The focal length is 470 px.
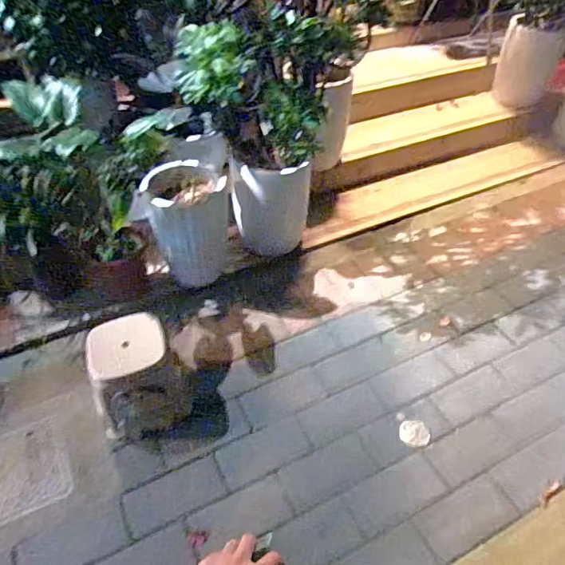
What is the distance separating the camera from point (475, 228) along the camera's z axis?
2.33m

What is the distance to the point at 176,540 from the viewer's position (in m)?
1.36

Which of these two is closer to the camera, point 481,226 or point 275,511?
point 275,511

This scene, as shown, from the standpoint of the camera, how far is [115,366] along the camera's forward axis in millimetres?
1473

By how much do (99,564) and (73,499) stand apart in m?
0.21

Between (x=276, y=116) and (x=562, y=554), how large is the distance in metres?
1.66

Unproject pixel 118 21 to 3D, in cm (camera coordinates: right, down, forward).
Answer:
(-64.6, -102.9, 183.9)

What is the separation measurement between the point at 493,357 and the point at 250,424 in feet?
3.13

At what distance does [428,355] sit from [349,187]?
0.98 meters

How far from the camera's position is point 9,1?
1.74 m

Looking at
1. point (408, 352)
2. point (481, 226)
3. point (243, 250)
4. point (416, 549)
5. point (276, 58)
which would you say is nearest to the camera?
point (416, 549)

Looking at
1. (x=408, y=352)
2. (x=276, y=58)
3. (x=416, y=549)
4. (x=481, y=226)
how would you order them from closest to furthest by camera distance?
(x=416, y=549)
(x=276, y=58)
(x=408, y=352)
(x=481, y=226)

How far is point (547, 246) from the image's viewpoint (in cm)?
234.0

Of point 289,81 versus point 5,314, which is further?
point 5,314

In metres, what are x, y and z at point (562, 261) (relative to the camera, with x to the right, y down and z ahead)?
(1.373, -0.104, 2.293)

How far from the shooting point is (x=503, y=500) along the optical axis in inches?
56.08

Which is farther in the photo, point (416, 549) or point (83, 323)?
point (83, 323)

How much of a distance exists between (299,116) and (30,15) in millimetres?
1107

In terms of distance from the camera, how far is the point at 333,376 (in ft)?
5.71

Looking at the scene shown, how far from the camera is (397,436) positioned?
1552 millimetres

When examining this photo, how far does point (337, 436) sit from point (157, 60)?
1617 millimetres

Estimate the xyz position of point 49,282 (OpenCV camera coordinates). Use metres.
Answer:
(-0.888, 0.002, 1.777)

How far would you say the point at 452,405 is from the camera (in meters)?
1.65
